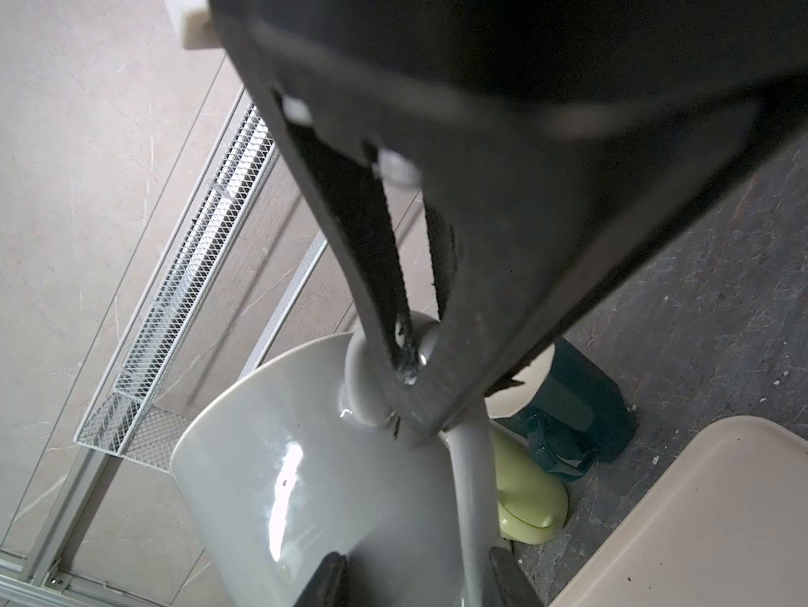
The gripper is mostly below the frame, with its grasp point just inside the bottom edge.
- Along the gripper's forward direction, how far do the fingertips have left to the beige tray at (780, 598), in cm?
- 7.5 centimetres.
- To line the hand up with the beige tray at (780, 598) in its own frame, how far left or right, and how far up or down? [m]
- 0.193 metres to the right / 0.122 metres down.
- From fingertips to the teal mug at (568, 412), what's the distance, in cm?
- 26.8 centimetres.
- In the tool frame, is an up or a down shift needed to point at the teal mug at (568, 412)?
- Down.
